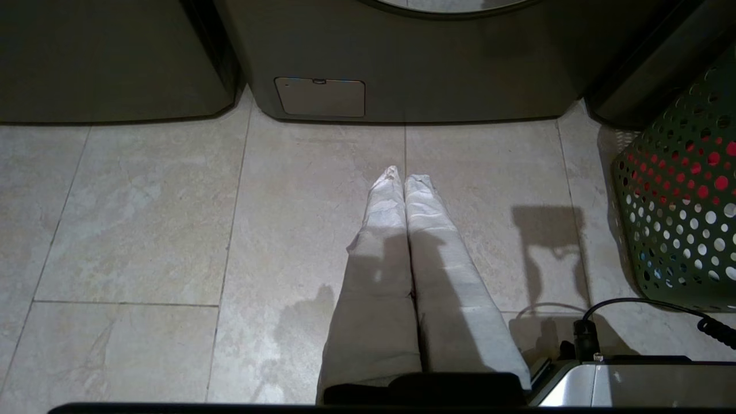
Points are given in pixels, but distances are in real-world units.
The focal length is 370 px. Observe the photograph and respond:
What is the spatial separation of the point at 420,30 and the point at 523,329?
52.7 centimetres

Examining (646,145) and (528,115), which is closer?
(646,145)

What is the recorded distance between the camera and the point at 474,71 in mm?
635

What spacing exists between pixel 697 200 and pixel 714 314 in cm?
30.1

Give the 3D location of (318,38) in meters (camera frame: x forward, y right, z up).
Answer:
(0.567, -0.076, 0.264)

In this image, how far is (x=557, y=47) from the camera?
1.946 ft

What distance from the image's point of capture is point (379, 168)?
773 millimetres

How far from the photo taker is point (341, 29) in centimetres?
54.9

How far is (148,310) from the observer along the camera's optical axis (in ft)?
2.182

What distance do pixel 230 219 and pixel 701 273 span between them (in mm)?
772

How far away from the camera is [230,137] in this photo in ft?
2.587

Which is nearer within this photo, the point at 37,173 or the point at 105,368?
the point at 105,368

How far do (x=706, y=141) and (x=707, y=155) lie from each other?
2.1 cm

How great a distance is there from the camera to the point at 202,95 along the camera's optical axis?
0.719 m

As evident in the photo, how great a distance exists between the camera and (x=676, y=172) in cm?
57.8

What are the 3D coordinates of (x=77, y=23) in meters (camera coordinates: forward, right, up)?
(0.535, -0.418, 0.271)
